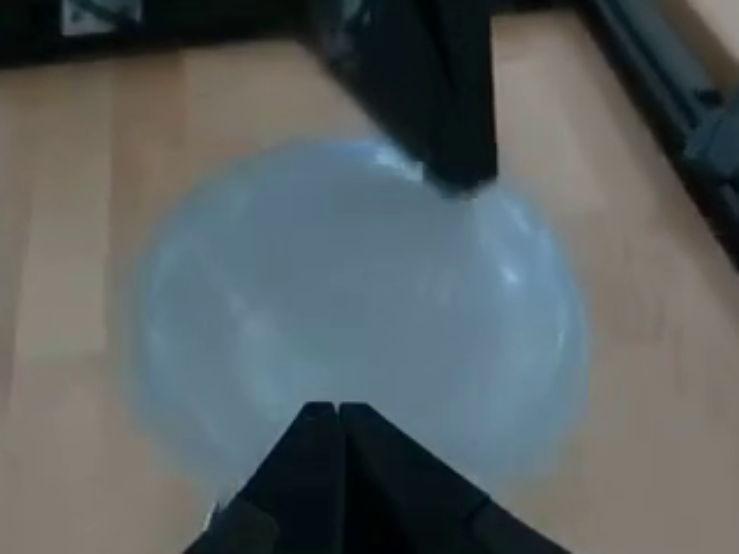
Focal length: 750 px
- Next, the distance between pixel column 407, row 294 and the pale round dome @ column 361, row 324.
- approx. 0.013 m
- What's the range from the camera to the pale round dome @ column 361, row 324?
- approx. 0.180 m
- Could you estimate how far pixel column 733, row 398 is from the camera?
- approx. 0.336 m
